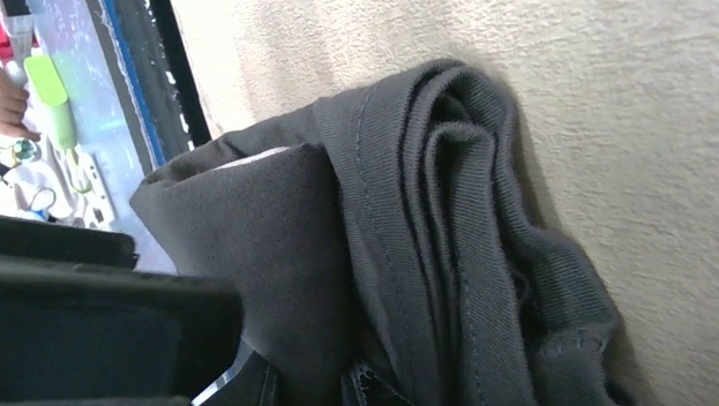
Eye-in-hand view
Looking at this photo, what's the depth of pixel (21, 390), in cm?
6.2 cm
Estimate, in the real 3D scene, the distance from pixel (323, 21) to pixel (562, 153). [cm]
6.3 cm
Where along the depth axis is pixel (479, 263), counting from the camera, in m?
0.085 m
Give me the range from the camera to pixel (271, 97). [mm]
147 mm
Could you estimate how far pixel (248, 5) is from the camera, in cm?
14.0 cm
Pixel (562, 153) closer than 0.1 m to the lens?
yes
